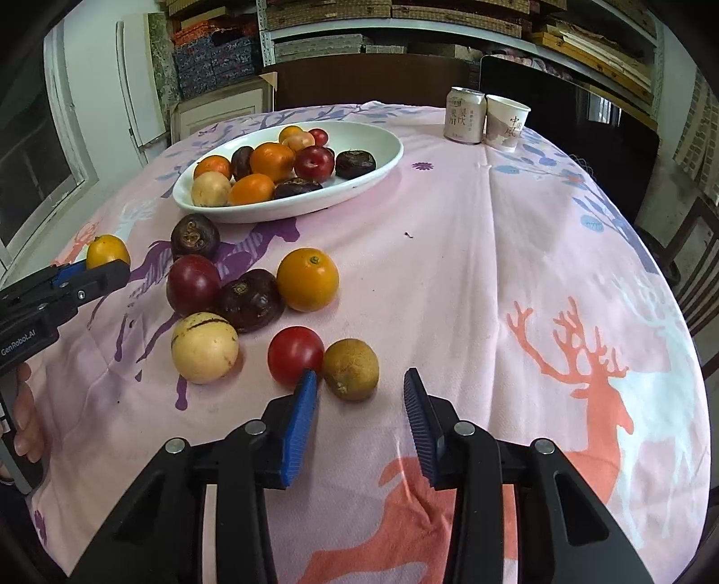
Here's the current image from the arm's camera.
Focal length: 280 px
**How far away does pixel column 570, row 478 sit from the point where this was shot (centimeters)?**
5 centimeters

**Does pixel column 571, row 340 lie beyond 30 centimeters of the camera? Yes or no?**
No

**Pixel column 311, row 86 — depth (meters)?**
0.91 meters

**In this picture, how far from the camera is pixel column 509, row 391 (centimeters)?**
13 centimeters

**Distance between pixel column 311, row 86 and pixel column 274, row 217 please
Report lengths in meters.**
1.14 meters

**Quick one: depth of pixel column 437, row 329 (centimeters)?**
16 centimeters

